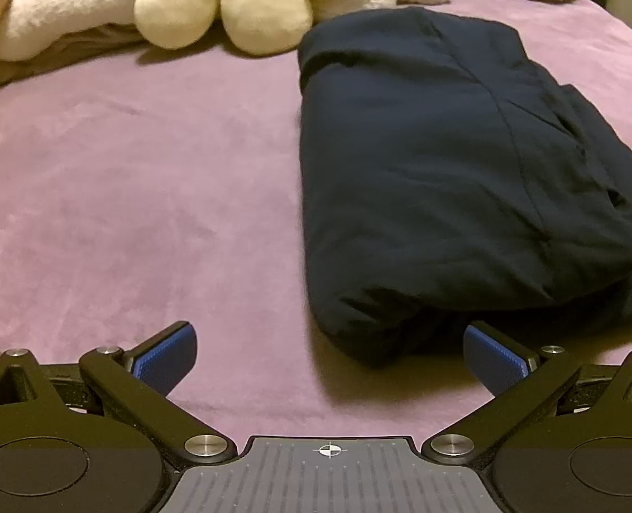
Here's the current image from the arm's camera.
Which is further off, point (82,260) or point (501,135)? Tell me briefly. Seen from the camera, of point (82,260) and point (501,135) the further one is point (82,260).
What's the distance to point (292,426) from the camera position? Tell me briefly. From the viewpoint of this photo, point (292,426) is 24.0 cm away.
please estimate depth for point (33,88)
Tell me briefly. From the lens, point (33,88) is about 68.7 cm away.
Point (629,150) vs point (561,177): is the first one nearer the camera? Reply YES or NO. NO
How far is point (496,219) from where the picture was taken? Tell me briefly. Looking through the camera, point (496,219) is about 20.7 cm away.
